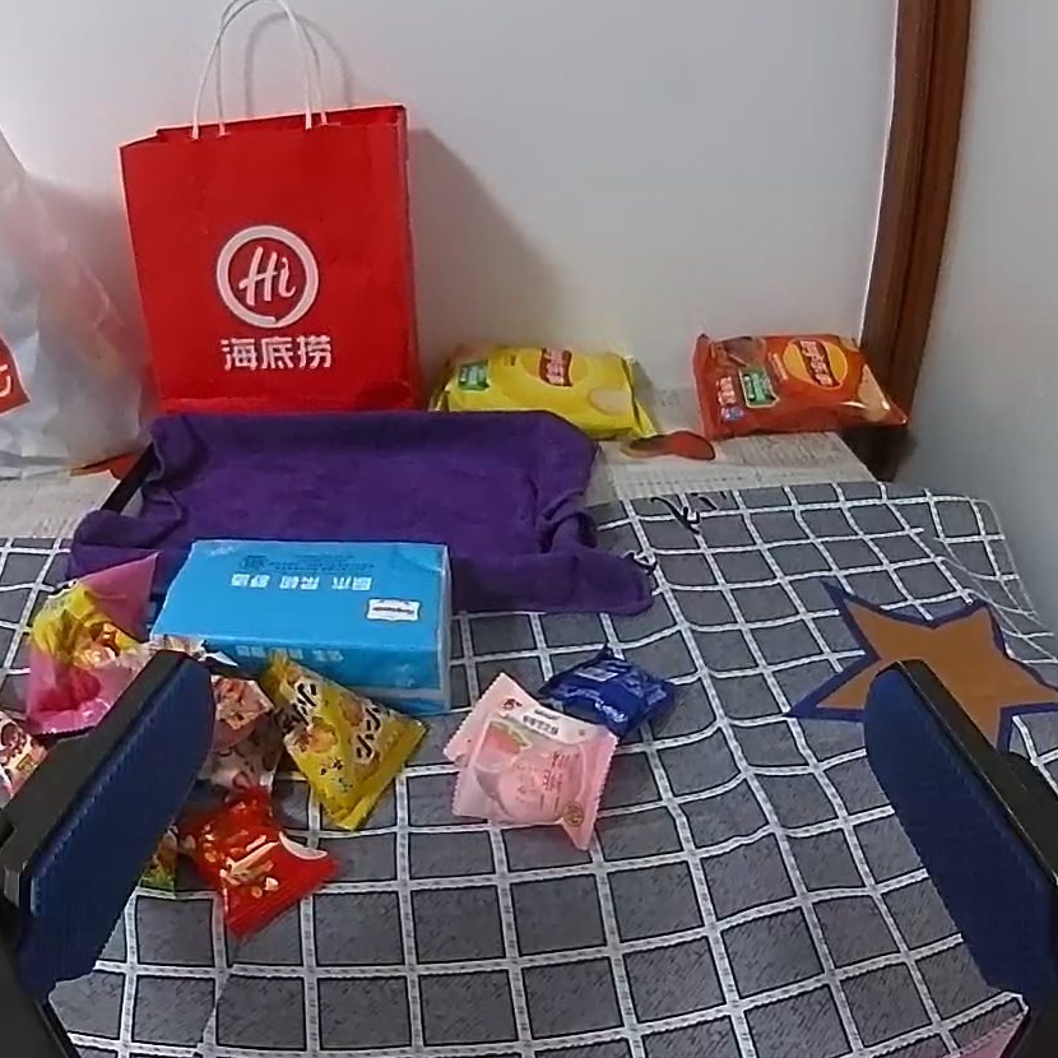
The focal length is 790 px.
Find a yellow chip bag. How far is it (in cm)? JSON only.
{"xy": [589, 390], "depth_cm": 68.0}
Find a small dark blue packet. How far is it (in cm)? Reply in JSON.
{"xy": [603, 688], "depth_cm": 38.9}
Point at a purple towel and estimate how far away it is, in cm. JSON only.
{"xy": [491, 487], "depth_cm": 58.9}
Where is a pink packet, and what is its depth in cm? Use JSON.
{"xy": [539, 764], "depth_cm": 33.5}
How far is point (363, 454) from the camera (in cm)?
62.9
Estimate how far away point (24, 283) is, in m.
0.52
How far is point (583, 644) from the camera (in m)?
0.45
